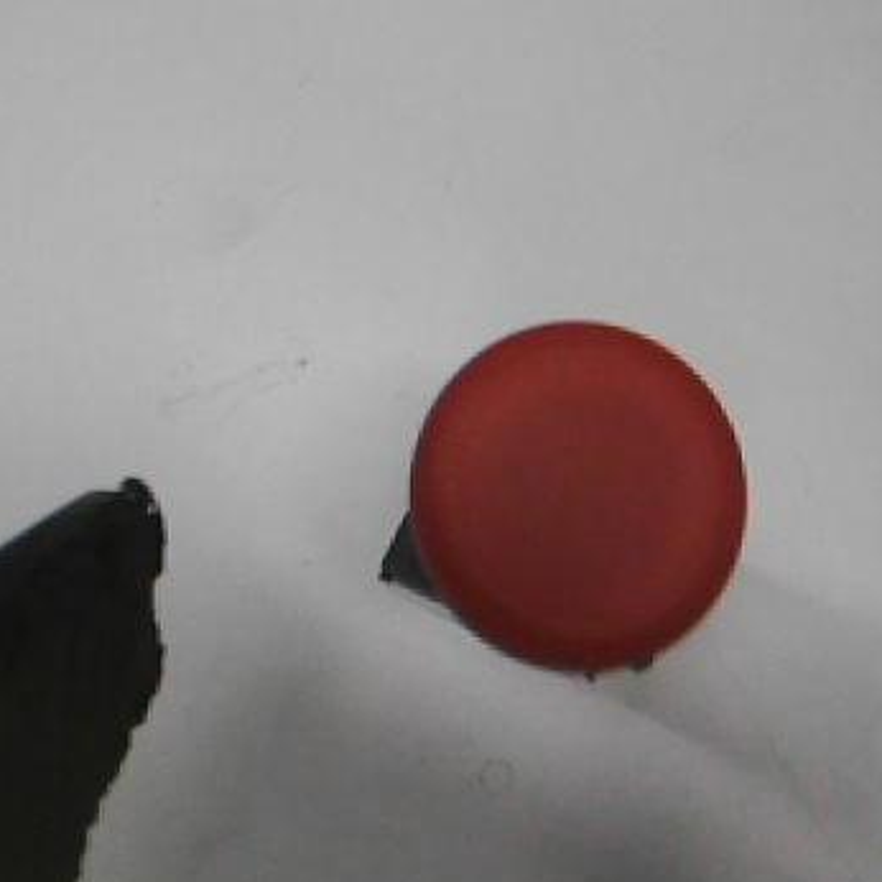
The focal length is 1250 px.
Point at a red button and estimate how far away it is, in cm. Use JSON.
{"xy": [579, 490], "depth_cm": 14.0}
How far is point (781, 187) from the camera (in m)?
0.24
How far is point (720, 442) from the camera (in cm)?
14.5
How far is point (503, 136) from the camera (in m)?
0.23
